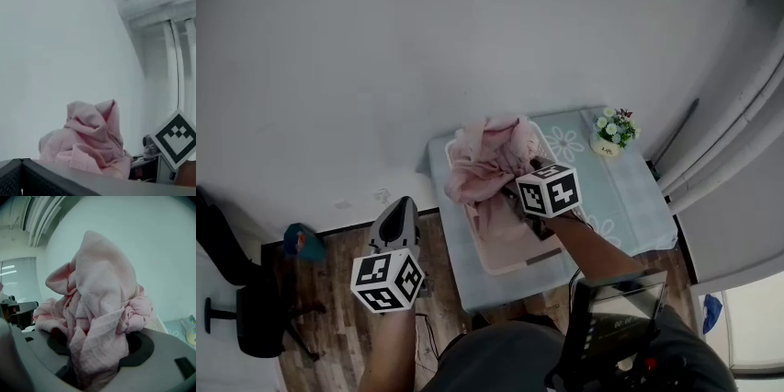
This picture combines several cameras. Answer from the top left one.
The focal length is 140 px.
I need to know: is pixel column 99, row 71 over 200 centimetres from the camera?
no
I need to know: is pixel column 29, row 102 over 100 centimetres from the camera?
no
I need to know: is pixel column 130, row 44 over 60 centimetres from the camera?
yes
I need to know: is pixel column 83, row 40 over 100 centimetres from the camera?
no
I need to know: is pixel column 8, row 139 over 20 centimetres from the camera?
yes
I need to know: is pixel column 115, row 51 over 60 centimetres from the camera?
yes
